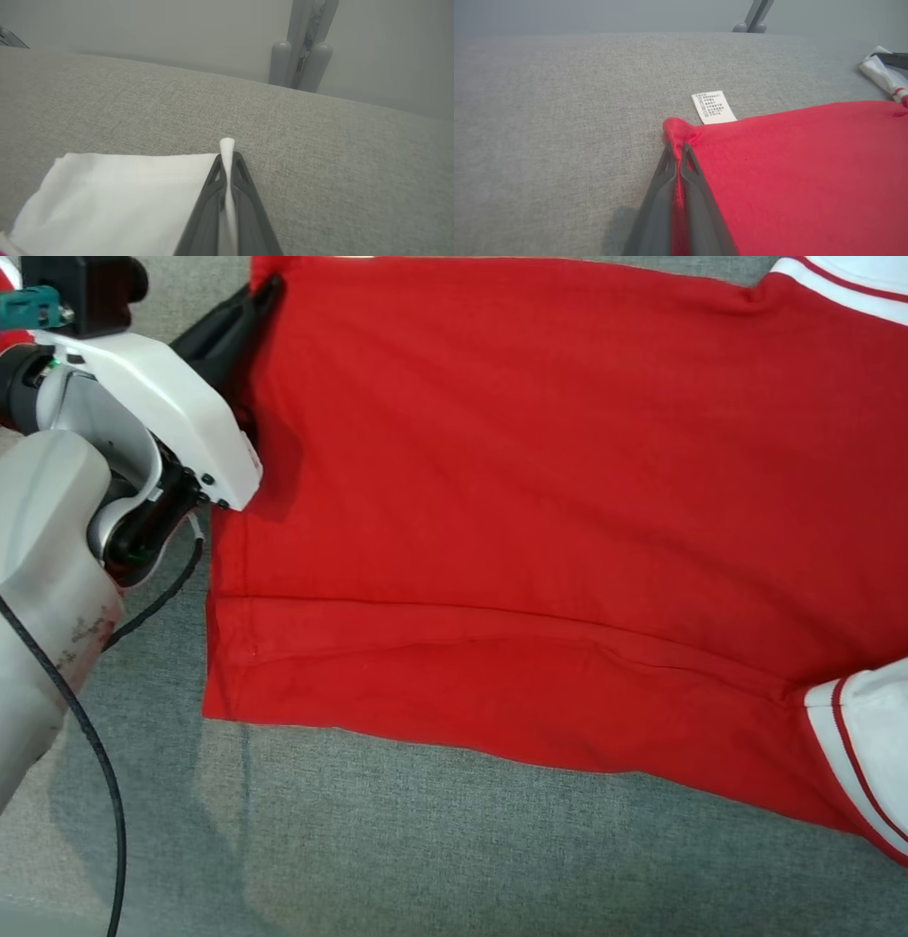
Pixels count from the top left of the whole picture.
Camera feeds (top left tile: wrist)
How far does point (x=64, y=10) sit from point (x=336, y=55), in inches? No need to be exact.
23
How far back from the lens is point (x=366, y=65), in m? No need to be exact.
0.33
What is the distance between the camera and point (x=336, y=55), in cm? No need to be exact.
31
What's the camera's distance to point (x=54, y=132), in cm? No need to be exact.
14
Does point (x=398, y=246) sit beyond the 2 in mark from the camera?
Yes
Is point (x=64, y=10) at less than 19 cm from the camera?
No
